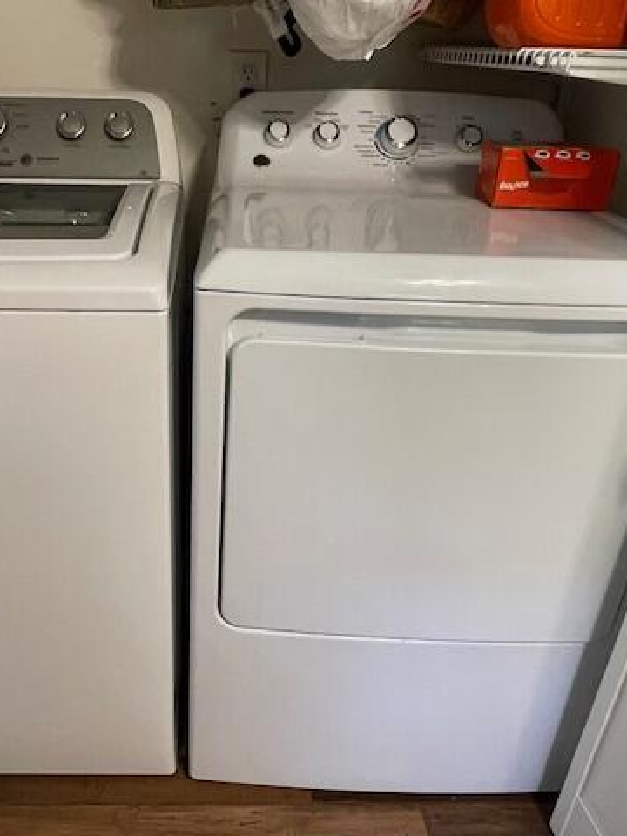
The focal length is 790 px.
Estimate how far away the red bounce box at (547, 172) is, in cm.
122.6
